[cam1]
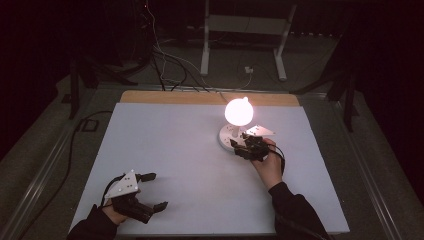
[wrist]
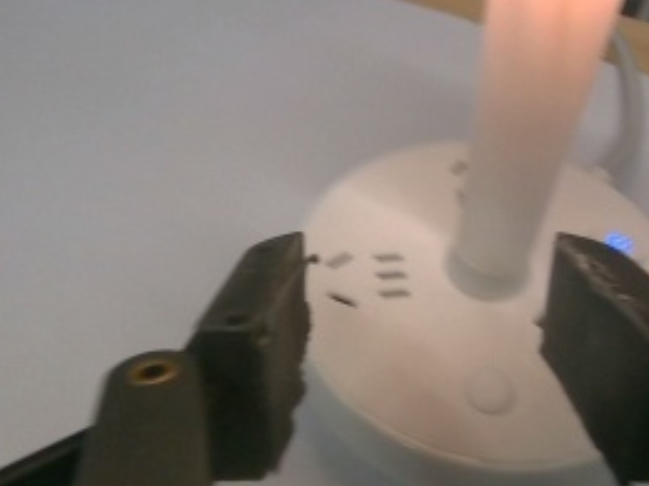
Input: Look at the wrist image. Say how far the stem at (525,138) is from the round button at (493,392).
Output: 6.2 cm
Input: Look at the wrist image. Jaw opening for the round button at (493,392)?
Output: 1.1 cm
